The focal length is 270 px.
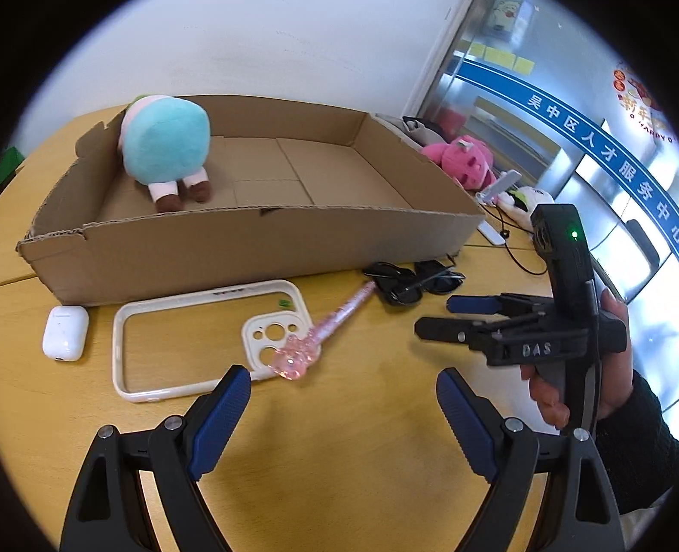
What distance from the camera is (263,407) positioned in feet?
0.498

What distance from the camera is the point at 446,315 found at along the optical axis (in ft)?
0.865

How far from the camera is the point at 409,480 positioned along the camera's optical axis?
14.0 centimetres

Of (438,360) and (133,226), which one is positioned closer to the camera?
(133,226)

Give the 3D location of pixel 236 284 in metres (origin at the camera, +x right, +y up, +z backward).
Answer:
(-0.083, -0.006, -0.202)

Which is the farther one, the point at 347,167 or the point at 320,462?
the point at 347,167

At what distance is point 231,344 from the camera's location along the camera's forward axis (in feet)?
0.571

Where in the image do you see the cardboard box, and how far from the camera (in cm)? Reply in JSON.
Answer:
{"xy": [255, 246], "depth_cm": 17.2}

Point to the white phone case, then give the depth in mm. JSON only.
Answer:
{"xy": [203, 337], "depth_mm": 170}

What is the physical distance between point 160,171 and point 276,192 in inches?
5.65

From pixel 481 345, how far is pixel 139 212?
327 millimetres

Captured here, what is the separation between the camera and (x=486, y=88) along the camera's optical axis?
0.717 metres

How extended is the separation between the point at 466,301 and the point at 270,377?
0.646ft

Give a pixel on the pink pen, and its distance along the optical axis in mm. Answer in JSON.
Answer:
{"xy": [328, 330], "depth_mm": 192}

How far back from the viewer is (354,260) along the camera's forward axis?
23.8 cm

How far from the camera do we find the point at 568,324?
0.407ft

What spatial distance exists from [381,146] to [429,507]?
1.641ft

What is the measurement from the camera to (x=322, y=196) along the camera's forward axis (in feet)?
1.086

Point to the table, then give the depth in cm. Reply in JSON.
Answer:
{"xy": [341, 470], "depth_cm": 13.6}

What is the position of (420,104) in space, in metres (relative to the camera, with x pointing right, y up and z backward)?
(0.352, 0.762, -0.947)

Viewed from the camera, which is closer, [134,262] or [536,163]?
[134,262]

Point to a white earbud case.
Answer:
(66, 332)
